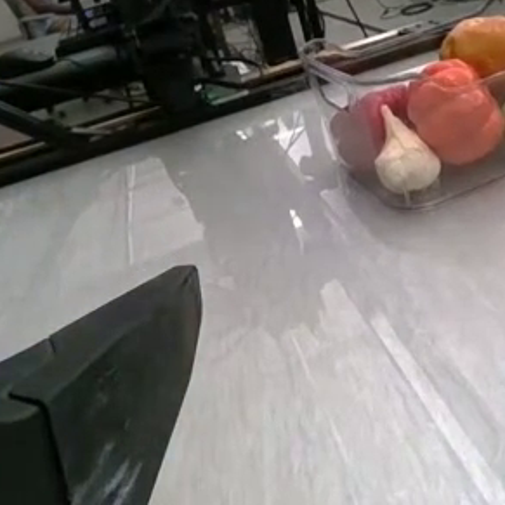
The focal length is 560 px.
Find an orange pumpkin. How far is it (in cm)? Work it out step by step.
Location: (453, 115)
Edge pixels: (423, 69), (483, 156)
Size in pixels = sqrt((483 - 423)**2 + (156 - 69)**2) = 106 px
Actual size ~ 8.0 cm
Distance from the camera = focal length * actual size / size in pixels = 560 * 8.0 / 106 = 42.3 cm
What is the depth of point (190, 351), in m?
0.101
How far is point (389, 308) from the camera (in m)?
0.331
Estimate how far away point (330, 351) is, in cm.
31.0
